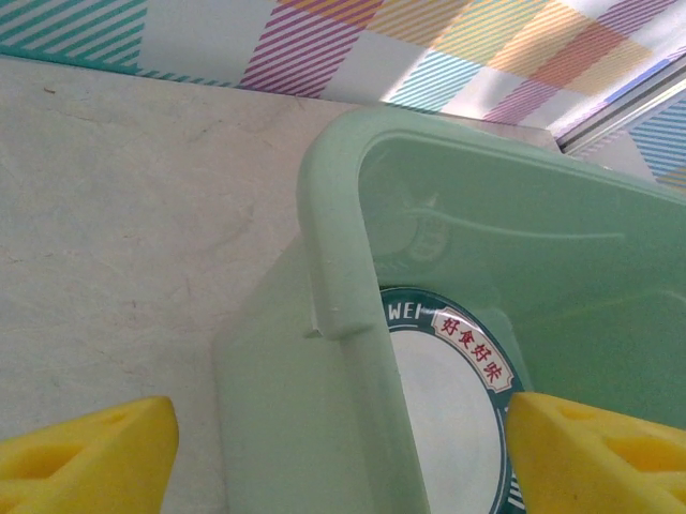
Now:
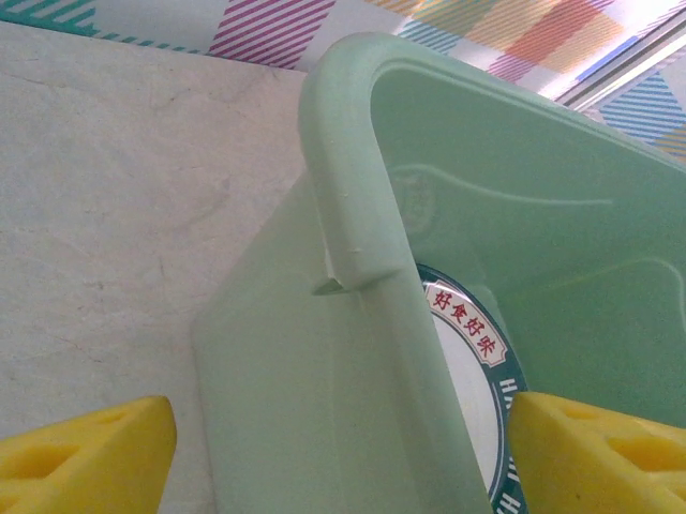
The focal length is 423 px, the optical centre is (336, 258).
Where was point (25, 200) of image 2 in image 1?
[72, 226]
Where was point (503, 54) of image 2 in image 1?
[526, 79]
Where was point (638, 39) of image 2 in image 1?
[669, 62]
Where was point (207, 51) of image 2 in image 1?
[238, 84]
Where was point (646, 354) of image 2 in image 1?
[660, 387]
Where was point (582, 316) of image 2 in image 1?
[596, 344]
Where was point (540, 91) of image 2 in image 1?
[565, 115]
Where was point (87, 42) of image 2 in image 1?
[131, 80]
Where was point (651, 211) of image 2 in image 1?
[665, 244]
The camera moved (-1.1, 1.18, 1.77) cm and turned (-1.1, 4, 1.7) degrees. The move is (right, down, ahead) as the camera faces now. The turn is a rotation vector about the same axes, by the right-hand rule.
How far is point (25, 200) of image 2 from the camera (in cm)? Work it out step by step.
In image 1: (72, 226)
Lens distortion: small
Without the rotation = (72, 226) rotated by (1.1, -4, -1.7) degrees = (28, 225)
Shift in y = 225 − 200 = 25 px
Pixels from centre = 225 − 258 = -33 px
Depth = (focal length × move down − pixels from centre × move ahead) / shift = (423 × 1.18 − (-33) × 1.77) / 25 = (499.14 − (-58.41)) / 25 = 557.55 / 25 = 22.3 cm
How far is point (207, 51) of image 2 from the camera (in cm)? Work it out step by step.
In image 1: (238, 84)
Lens distortion: small
Without the rotation = (238, 84) rotated by (1.1, -4, -1.7) degrees = (200, 74)
Shift in y = 74 − 51 = 23 px
Pixels from centre = 74 − 258 = -184 px
Depth = (focal length × move down − pixels from centre × move ahead) / shift = (423 × 1.18 − (-184) × 1.77) / 23 = (499.14 − (-325.68)) / 23 = 824.82 / 23 = 35.9 cm
